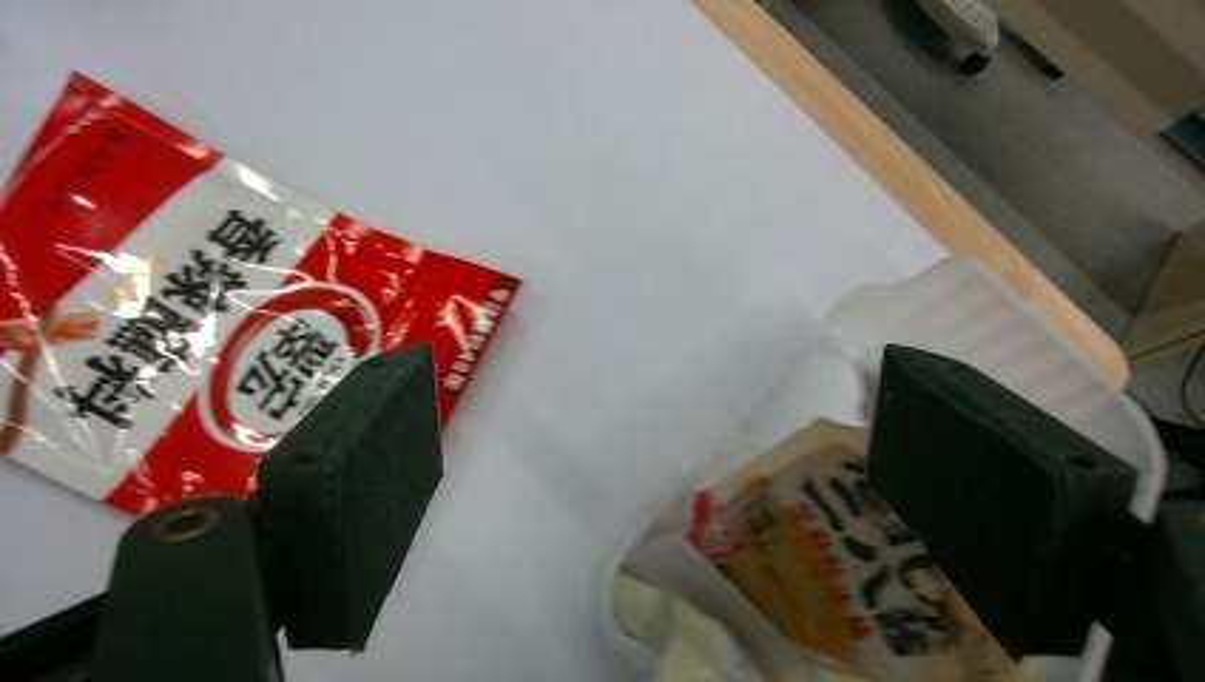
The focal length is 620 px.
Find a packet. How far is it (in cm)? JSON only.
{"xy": [203, 294], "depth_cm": 26.8}
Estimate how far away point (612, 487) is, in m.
0.288
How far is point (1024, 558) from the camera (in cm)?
6.9
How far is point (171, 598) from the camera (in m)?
0.052
